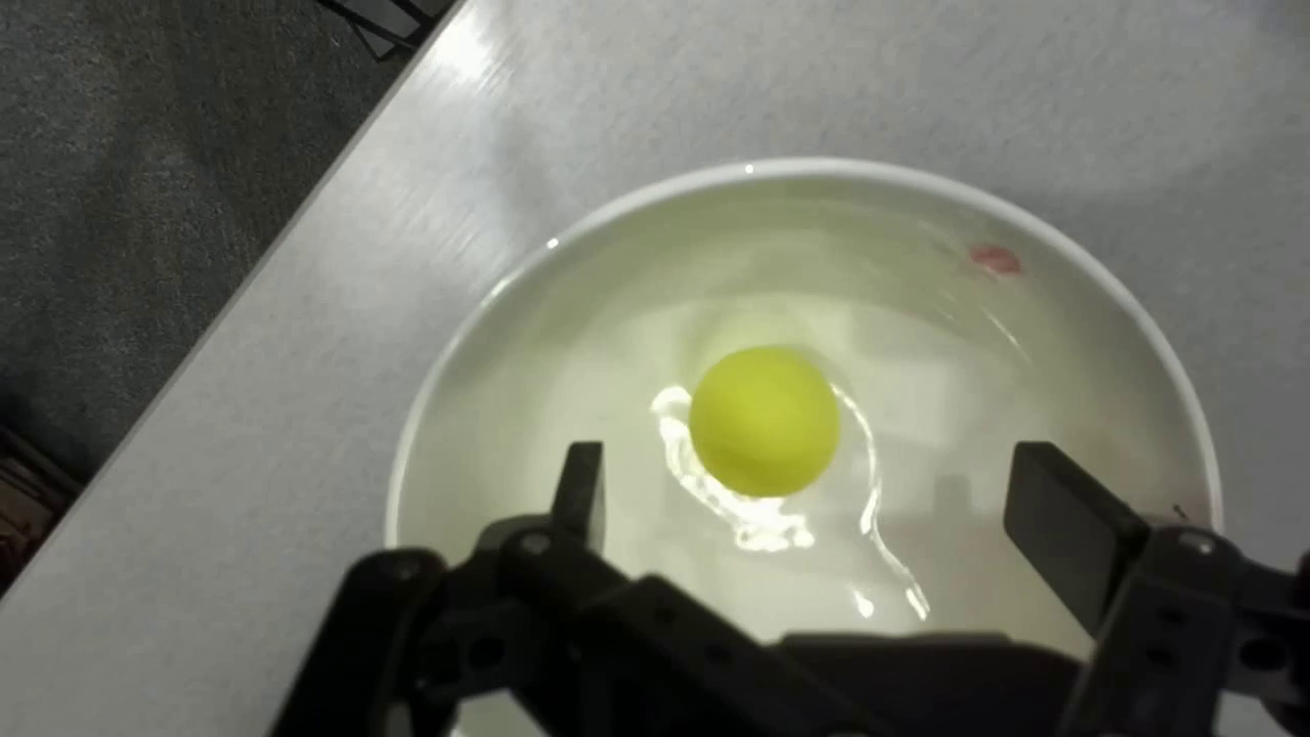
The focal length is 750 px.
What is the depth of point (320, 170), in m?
1.00
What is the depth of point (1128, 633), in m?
0.09
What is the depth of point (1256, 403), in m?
0.22
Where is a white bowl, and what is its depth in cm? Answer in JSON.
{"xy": [989, 346], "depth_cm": 18.5}
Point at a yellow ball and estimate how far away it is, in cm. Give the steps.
Location: (761, 423)
Opposite edges: (746, 350), (782, 494)
Size in the image = sqrt((782 - 746)^2 + (494 - 350)^2) = 148 px
Actual size: about 3.8 cm
Depth = focal length * actual size / size in the image = 750 * 3.8 / 148 = 19.3 cm
